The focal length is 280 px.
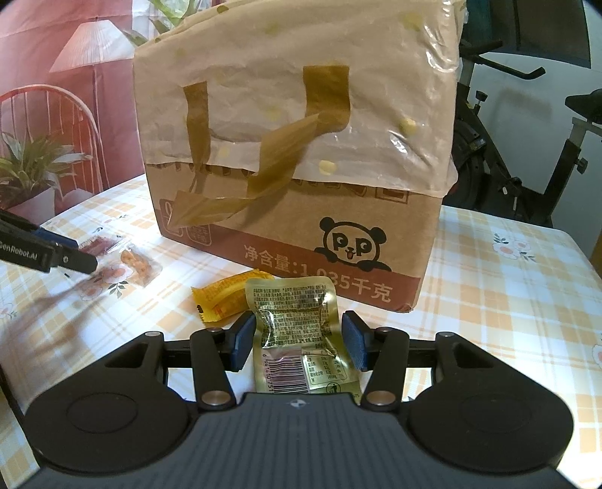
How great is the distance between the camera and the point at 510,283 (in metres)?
0.206

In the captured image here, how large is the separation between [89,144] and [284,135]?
60.4cm

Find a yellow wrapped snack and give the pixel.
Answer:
[222, 299]

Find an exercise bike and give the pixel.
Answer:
(562, 171)

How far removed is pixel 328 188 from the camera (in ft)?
0.564

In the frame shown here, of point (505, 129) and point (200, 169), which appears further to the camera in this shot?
point (505, 129)

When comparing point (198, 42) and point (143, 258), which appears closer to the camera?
point (198, 42)

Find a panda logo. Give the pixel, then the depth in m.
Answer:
(352,245), 0.182 m

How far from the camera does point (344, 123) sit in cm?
14.3

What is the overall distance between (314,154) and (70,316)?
0.814ft

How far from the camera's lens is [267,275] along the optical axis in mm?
229

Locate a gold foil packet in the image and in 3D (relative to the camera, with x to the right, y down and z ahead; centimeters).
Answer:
(297, 331), at (0.0, 4.1, 13.5)

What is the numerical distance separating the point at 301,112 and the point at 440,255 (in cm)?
19.4

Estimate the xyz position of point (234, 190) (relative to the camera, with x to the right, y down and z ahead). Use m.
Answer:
(-0.048, -0.044, 0.205)

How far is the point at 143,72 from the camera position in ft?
0.653

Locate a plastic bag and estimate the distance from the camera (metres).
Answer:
[294, 94], 0.150 metres

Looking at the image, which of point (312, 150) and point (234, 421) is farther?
point (312, 150)

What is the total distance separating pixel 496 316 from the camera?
0.573 ft

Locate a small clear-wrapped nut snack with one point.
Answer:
(137, 265)

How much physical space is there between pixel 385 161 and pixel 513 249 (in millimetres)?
242

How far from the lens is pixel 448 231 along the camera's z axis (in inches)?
11.69

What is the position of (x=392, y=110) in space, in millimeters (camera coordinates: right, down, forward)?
(49, -72, 128)

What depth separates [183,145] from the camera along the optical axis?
0.215 meters
